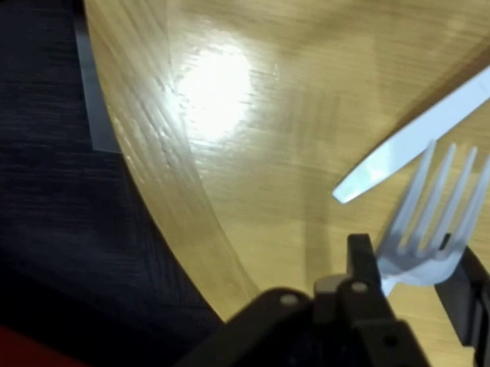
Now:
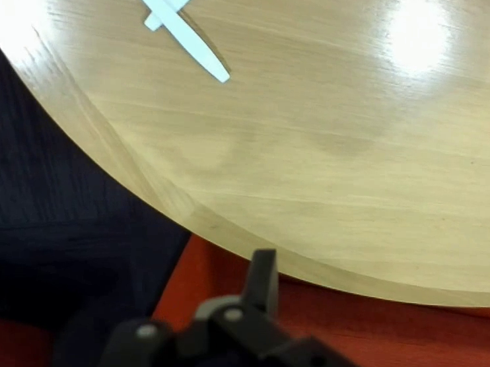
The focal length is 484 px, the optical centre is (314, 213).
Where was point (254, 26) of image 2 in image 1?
out of view
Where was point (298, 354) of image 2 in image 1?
on the gripper
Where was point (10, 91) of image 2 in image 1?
hidden
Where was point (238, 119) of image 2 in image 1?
hidden
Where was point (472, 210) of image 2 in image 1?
out of view
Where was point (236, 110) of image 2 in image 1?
hidden
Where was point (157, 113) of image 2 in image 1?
hidden
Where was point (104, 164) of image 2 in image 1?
hidden
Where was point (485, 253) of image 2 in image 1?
out of view
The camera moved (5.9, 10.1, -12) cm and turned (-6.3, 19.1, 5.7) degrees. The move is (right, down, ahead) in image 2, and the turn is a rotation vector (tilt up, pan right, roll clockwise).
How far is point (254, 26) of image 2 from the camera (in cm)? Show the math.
Same point in image 1: out of view, so can't triangulate
Estimated depth ≈ 34.2 cm
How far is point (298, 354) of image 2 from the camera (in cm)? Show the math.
Same point in image 1: it moves with the camera, so can't triangulate
Estimated depth ≈ 9.3 cm
